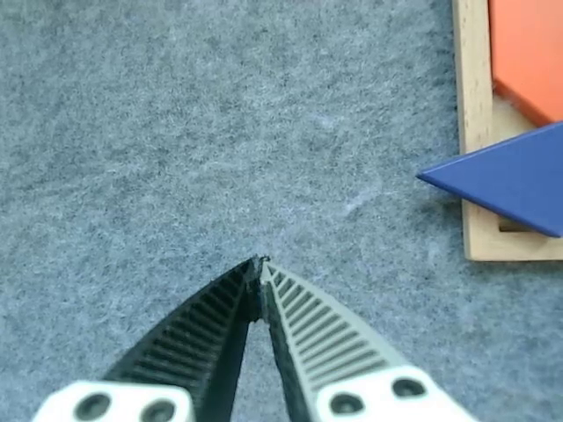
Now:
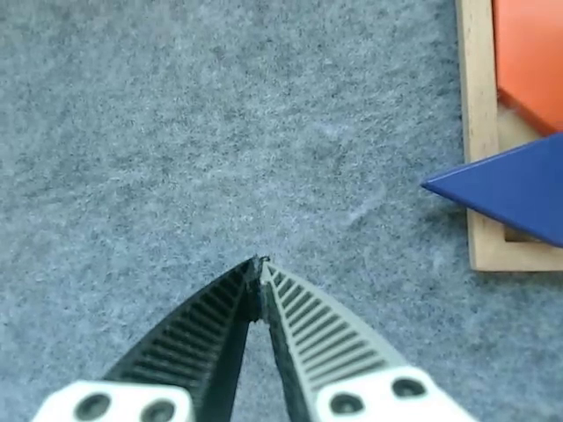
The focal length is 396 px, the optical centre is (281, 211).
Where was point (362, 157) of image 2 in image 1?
[358, 149]
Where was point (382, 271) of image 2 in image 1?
[378, 261]
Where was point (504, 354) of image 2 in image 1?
[498, 342]
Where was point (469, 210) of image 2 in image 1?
[464, 201]
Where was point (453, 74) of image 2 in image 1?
[448, 64]
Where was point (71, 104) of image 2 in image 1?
[65, 96]
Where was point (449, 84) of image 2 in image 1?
[444, 75]
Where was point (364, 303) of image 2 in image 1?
[361, 293]
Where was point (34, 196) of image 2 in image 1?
[30, 189]
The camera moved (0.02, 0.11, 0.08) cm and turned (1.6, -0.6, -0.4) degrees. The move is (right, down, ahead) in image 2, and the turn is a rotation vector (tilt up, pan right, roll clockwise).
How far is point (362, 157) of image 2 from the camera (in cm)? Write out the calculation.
Same point in image 1: (358, 149)
Lens distortion: small
Corrected for the turn = (358, 149) rotated by (-1.6, 0.6, 0.4) degrees = (362, 161)
Parallax in y = 161 - 157 = 4 px, too small to triangulate
Depth by eye ≈ 15.3 cm
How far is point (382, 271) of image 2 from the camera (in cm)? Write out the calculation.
Same point in image 1: (378, 261)
Lens distortion: small
Corrected for the turn = (378, 261) rotated by (-1.6, 0.6, 0.4) degrees = (382, 273)
Parallax in y = 273 - 271 = 2 px, too small to triangulate
Depth by eye ≈ 14.9 cm
